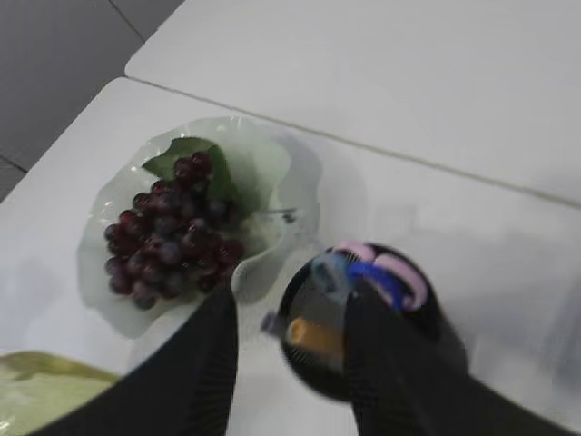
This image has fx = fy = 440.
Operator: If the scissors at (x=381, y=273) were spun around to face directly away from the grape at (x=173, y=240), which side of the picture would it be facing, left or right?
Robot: Right.
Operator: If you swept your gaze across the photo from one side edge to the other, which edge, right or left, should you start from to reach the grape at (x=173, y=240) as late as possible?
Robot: Right.
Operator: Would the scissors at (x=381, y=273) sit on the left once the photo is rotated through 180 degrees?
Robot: Yes.
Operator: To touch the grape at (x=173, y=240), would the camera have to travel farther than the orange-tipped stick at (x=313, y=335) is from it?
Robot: Yes.
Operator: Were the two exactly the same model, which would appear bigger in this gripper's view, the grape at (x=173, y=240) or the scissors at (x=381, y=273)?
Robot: The scissors.
